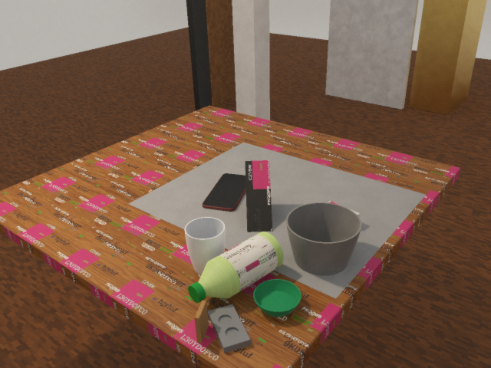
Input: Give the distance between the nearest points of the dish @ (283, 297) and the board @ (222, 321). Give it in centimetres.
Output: 3.3
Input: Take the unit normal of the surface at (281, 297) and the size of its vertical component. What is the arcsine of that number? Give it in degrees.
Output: 90
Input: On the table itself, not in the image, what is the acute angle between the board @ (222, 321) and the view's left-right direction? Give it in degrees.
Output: 69
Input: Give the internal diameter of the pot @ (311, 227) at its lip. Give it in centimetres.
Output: 12.5
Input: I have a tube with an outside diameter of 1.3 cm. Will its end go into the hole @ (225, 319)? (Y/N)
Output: Y
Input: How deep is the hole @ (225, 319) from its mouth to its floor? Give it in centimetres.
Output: 0.4
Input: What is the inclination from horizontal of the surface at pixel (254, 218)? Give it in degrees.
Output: 45
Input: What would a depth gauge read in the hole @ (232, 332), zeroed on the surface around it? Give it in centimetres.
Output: 0.4
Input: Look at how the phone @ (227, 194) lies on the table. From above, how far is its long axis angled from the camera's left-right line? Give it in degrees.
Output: 74
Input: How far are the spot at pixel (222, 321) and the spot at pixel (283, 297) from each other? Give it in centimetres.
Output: 11.1
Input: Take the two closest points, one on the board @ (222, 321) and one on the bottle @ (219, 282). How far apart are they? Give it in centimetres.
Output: 1.2
